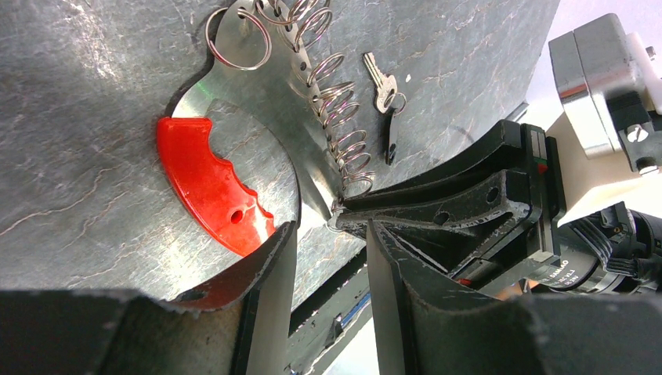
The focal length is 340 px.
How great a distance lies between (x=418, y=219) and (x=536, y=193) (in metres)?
0.062

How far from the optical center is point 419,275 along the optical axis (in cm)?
8.7

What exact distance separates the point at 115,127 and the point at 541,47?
2.171 ft

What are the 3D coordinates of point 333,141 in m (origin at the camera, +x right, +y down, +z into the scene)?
(0.001, -0.028, 0.207)

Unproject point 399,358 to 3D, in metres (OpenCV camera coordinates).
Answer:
(0.015, 0.038, 0.074)

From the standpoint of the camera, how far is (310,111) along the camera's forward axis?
183mm

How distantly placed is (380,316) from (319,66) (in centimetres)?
11.1

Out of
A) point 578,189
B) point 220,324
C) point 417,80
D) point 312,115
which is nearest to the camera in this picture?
point 220,324

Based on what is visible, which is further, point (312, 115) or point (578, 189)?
point (312, 115)

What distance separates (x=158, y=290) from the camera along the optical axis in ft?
0.500

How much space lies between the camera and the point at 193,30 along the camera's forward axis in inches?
4.64

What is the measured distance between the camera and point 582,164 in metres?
0.139

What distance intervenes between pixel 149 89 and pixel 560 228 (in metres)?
0.190

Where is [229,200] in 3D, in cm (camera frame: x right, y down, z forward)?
(-4.7, 0.6, 15.8)

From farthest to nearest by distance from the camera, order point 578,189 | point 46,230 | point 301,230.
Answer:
point 301,230 > point 578,189 > point 46,230

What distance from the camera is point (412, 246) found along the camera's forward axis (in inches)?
8.36

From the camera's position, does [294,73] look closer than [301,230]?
Yes

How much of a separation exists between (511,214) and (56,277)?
179 millimetres

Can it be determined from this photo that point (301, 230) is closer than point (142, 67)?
No

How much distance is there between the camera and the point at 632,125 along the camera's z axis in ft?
0.365

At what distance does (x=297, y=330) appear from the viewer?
27.9cm

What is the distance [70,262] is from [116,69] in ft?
0.226

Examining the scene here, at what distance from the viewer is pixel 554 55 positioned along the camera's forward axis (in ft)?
0.421
